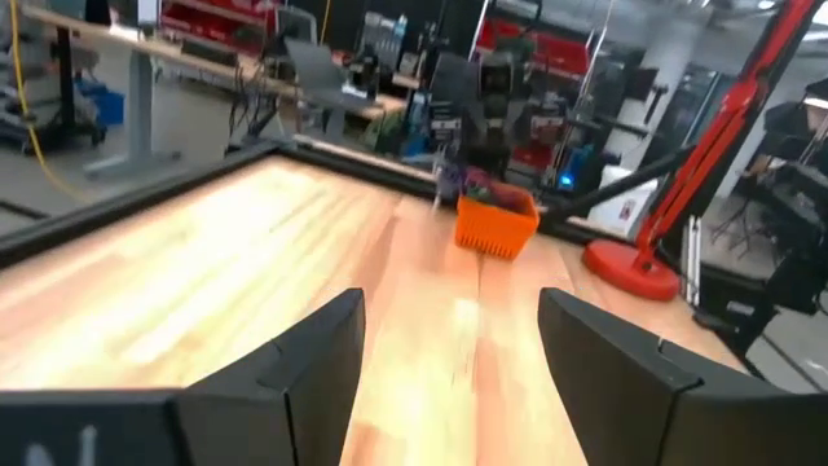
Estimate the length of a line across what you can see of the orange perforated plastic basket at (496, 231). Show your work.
True size ≈ 10.7 cm
Opposite edges: (459, 209), (535, 228)
Apparent size = √((535 − 459)² + (228 − 209)²) = 78 px
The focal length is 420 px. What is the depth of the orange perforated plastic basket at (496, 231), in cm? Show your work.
Distance from the camera = focal length × true size ÷ apparent size = 420 × 10.7 ÷ 78 = 57.6 cm
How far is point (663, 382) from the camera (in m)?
0.062
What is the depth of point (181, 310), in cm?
33.8
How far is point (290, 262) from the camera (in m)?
0.449
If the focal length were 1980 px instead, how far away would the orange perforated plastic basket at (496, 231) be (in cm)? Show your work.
Distance from the camera = focal length × true size ÷ apparent size = 1980 × 10.7 ÷ 78 = 271.6 cm
